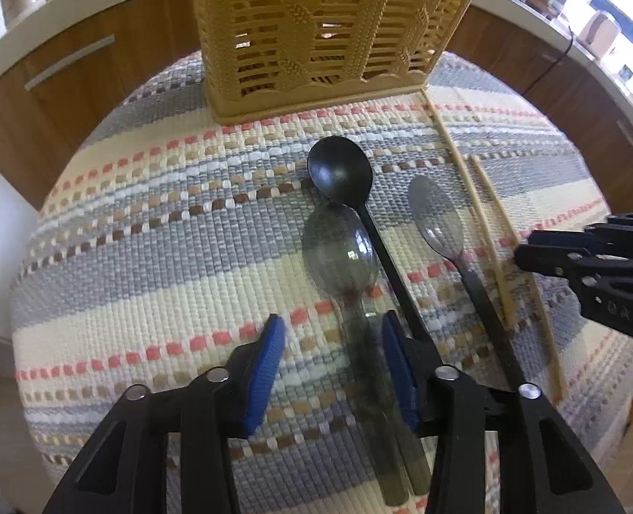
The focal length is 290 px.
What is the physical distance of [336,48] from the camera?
0.442ft

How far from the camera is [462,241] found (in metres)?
0.151

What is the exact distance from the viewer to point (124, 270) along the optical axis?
0.128 m

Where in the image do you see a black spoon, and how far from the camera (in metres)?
[341,171], 0.147 metres

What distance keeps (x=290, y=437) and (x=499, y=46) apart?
69.3 cm

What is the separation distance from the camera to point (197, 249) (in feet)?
0.448

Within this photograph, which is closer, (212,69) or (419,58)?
(212,69)

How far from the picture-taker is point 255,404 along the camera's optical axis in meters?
0.075

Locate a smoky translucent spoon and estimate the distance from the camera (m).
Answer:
(339, 253), 0.139 m

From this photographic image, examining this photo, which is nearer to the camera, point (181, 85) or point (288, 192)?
point (288, 192)

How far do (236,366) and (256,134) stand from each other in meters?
0.138

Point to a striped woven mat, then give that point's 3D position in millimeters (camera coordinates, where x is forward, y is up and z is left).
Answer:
(172, 245), at (136, 6, 76)

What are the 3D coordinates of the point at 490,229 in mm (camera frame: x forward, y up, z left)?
(161, 17, -114)

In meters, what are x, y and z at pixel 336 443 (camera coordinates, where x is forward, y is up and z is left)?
(0.113, -0.088, -0.008)

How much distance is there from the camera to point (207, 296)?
13.0cm

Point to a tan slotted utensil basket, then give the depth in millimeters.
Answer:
[329, 22], 115 millimeters

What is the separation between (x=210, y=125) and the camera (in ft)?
0.538

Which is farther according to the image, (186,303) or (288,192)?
(288,192)

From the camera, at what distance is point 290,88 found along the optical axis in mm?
156

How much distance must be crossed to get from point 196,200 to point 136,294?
0.061m

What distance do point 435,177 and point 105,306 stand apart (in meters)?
0.213
